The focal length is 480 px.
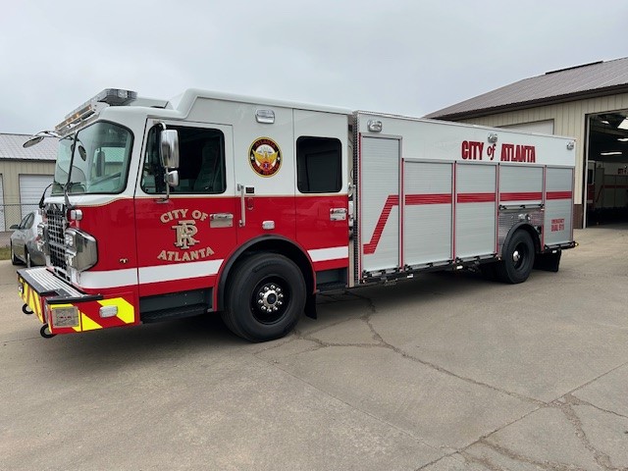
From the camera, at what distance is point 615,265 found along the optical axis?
10.5 m

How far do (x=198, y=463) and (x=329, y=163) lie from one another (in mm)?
3741

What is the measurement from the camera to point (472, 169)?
748 cm

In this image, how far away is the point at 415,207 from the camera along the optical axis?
675 cm

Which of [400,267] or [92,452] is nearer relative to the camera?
[92,452]

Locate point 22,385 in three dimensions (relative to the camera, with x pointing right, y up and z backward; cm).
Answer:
(-266, -136, -438)

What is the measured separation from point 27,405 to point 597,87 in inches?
690

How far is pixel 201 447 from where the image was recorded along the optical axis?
3.25 meters

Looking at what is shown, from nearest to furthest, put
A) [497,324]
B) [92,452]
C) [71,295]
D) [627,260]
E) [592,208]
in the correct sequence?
[92,452] → [71,295] → [497,324] → [627,260] → [592,208]

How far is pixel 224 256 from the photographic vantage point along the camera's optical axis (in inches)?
199

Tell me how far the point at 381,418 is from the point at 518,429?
0.97 metres

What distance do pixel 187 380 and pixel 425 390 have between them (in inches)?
84.1

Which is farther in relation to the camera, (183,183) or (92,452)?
(183,183)

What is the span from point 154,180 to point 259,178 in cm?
115

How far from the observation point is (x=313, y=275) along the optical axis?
18.9 ft

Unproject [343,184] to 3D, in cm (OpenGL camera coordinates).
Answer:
(37, 62, -595)

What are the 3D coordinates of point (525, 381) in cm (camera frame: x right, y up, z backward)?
(189, -130, -430)

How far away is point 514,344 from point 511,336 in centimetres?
34

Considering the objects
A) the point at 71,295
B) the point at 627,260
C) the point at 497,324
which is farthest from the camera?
the point at 627,260

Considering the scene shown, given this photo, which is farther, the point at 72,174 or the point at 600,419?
the point at 72,174

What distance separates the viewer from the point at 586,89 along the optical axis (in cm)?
1592

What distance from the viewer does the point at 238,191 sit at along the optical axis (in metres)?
5.11

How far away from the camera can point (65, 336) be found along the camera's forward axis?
5.80m
